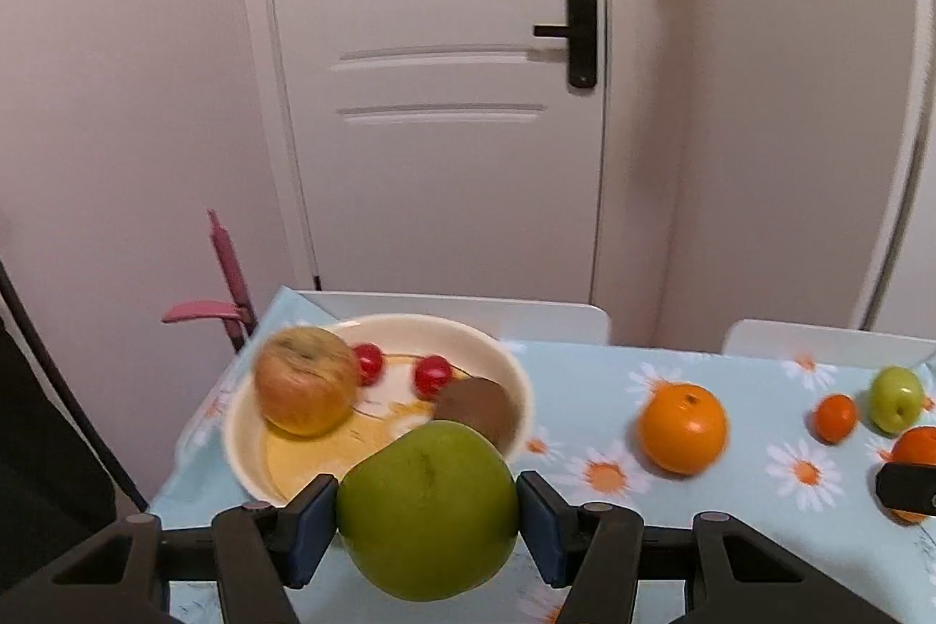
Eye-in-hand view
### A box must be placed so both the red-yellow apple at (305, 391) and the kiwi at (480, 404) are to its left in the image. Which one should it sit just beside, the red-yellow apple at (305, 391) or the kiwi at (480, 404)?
the kiwi

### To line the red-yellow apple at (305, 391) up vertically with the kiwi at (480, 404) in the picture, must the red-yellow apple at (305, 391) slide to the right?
yes

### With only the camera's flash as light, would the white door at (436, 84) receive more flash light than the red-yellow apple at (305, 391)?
no

